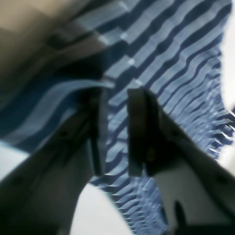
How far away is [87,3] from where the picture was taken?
0.441 ft

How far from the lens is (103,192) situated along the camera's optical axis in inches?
10.32

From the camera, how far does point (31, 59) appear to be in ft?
0.378

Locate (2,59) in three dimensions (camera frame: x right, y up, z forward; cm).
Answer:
(-6.5, 3.3, 11.7)

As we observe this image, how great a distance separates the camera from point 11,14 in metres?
0.112

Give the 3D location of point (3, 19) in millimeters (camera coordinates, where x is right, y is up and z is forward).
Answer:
(-62, 53, 111)

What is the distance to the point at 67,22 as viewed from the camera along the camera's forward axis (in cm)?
12.7

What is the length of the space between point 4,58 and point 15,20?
0.022 metres

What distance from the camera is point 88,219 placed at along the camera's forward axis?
0.887ft

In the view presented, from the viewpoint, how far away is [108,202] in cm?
28.2

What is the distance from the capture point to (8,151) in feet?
0.441

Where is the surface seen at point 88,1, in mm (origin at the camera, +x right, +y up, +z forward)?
(-19, 77, 135)

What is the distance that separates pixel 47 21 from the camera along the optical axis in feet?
0.407
